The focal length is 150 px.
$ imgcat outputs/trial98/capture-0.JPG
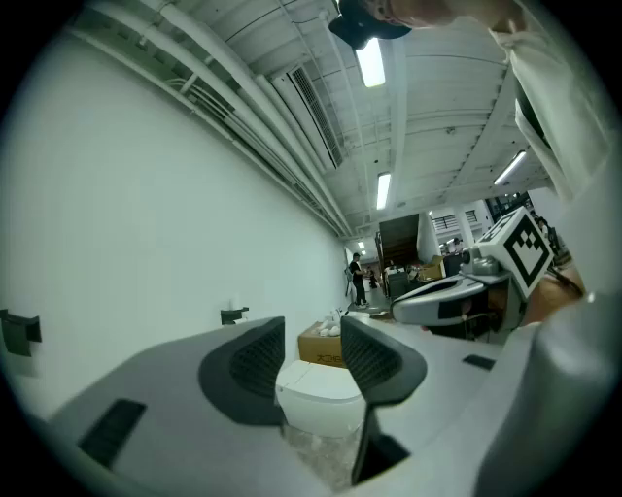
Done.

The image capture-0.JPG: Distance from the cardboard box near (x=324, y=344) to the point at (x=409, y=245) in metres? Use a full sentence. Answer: The vector from the point at (x=409, y=245) to the cardboard box near (x=324, y=344) has a length of 4.50 metres.
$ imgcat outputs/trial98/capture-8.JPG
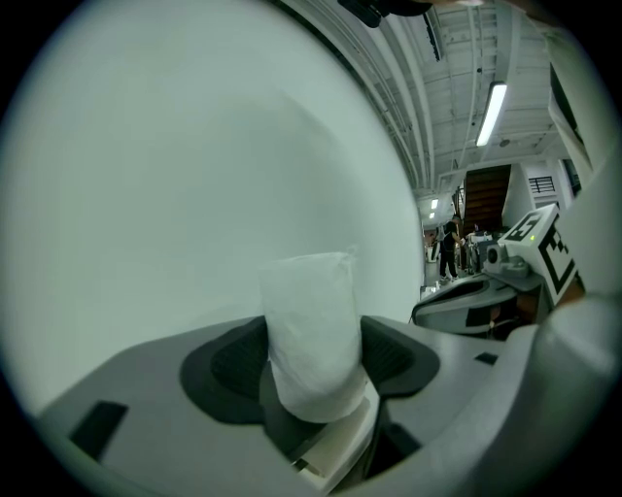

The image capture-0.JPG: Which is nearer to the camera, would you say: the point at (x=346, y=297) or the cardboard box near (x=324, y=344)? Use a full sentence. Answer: Of the two, the point at (x=346, y=297) and the cardboard box near (x=324, y=344), the one nearest the camera is the cardboard box near (x=324, y=344).
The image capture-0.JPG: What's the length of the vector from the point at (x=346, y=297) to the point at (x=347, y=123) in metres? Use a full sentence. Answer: In the real scene, the point at (x=346, y=297) and the point at (x=347, y=123) are separated by 3.82 metres, point to point.
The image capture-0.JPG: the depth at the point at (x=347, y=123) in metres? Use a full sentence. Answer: The z-distance from the camera to the point at (x=347, y=123) is 1.33 metres.
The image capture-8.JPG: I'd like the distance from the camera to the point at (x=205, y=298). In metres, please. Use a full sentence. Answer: Seen from the camera, the point at (x=205, y=298) lies at a depth of 0.10 metres.
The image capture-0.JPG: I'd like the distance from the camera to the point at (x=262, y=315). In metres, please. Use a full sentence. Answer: The z-distance from the camera to the point at (x=262, y=315) is 1.06 metres.
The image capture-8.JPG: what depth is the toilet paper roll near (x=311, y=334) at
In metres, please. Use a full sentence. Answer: The z-distance from the camera to the toilet paper roll near (x=311, y=334) is 0.07 metres.
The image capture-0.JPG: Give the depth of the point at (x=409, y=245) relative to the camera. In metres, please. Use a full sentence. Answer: From the lens, the point at (x=409, y=245) is about 4.35 metres away.
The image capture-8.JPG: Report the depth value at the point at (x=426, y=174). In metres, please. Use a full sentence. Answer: The camera is separated from the point at (x=426, y=174) by 2.09 metres.
